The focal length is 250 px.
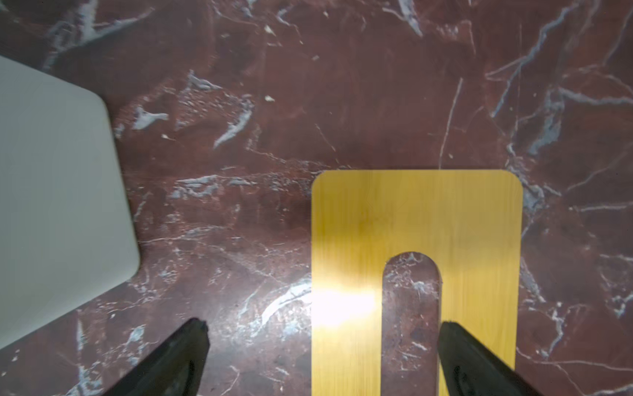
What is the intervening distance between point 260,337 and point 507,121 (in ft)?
0.673

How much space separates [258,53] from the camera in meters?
0.159

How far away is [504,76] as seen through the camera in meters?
0.146

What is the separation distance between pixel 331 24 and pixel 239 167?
10.3 cm

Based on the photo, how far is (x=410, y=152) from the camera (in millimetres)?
155

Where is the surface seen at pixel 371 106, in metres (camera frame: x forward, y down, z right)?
(0.155, -0.054, 0.035)

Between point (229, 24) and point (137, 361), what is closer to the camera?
point (229, 24)

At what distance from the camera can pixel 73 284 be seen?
0.442 ft

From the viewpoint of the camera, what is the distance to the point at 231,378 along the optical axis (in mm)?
177

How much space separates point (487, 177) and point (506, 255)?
0.151 feet

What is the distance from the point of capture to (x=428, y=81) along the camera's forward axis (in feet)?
0.495

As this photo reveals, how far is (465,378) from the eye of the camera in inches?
3.26

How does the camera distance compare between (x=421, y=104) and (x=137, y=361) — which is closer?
(x=421, y=104)

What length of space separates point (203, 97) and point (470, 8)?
0.174m

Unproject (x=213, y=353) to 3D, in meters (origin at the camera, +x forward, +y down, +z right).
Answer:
(0.177, 0.101, -0.072)

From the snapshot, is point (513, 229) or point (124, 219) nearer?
point (513, 229)

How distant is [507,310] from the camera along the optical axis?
0.154 meters

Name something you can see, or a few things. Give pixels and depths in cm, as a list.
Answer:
- box (29,186): 12.2 cm
